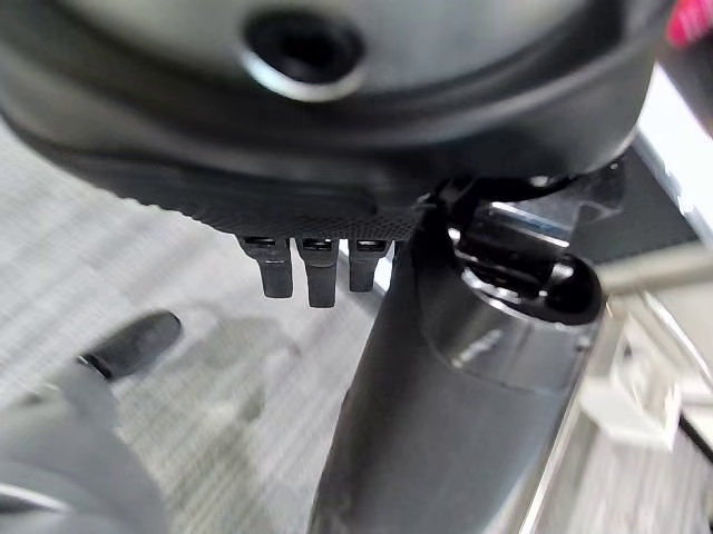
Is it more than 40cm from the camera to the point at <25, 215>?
yes
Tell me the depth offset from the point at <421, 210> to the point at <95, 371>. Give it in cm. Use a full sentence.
The point at <95, 371> is more remote from the camera than the point at <421, 210> by 41.4cm.
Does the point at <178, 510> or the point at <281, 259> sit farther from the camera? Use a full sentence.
Ranking the point at <178, 510> and the point at <281, 259> by depth, the farther comes out as the point at <178, 510>.
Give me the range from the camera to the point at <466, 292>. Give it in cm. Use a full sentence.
The distance between the lens and the point at <466, 292> is 6.0cm.
